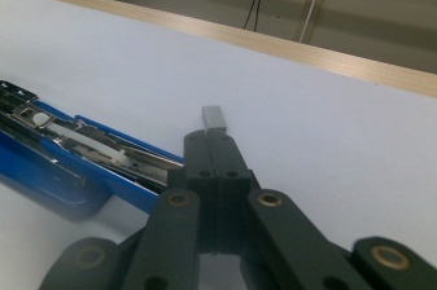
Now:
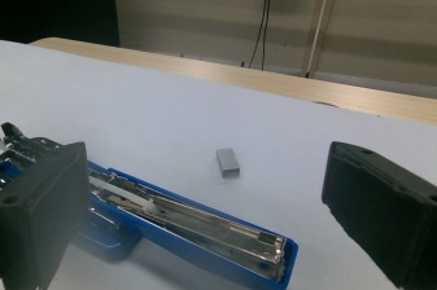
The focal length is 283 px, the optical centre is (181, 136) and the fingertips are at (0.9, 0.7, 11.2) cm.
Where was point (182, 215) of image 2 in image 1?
[157, 169]
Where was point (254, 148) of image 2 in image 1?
[244, 107]
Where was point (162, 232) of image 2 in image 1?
[133, 187]
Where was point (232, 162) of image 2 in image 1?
[219, 120]
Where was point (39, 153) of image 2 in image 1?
out of view
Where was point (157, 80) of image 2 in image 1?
[143, 31]
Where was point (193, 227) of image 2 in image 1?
[169, 182]
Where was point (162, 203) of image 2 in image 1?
[135, 156]
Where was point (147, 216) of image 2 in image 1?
[117, 169]
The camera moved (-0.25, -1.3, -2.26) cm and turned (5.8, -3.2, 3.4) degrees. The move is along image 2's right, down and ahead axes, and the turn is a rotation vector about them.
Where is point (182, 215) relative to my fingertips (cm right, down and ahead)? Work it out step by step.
Match in image 1: (157, 169)
Lens distortion: small
With the camera's turn undone = (157, 169) rotated by (-5.8, 3.2, -3.4) degrees = (175, 199)
Parallax in y = 199 - 215 = -16 px
Pixels from centre = 199 - 136 = 63 px
Depth = (focal length * move down - pixels from centre * move ahead) / parallax = (283 * (-1.3) - 63 * (-2.26)) / (-16) = (-367.9 - (-142.38)) / (-16) = -225.52 / (-16) = 14.1 cm
Right of the camera = (x - centre x) * depth / focal length = (182 - 181) * 14.1 / 283 = 0.0 cm
Down from the camera = (y - centre y) * depth / focal length = (215 - 136) * 14.1 / 283 = 3.9 cm
From the fingertips = (right, down, depth) - fingertips = (0.0, 3.9, 14.1) - (0.9, 0.7, 11.2) = (-0.9, 3.2, 2.9) cm
Would closing now pinch that exact spot? no
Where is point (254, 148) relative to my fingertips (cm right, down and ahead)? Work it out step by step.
Match in image 1: (244, 107)
Lens distortion: small
With the camera's turn undone = (244, 107) rotated by (-5.8, 3.2, -3.4) degrees = (259, 131)
Parallax in y = 131 - 148 = -17 px
Pixels from centre = 131 - 136 = -5 px
Depth = (focal length * move down - pixels from centre * move ahead) / parallax = (283 * (-1.3) - (-5) * (-2.26)) / (-17) = (-367.9 - 11.3) / (-17) = -379.2 / (-17) = 22.3 cm
Right of the camera = (x - centre x) * depth / focal length = (254 - 181) * 22.3 / 283 = 5.8 cm
Down from the camera = (y - centre y) * depth / focal length = (148 - 136) * 22.3 / 283 = 0.9 cm
From the fingertips = (right, down, depth) - fingertips = (5.8, 0.9, 22.3) - (0.9, 0.7, 11.2) = (4.9, 0.2, 11.1) cm
Would closing now pinch that exact spot? no
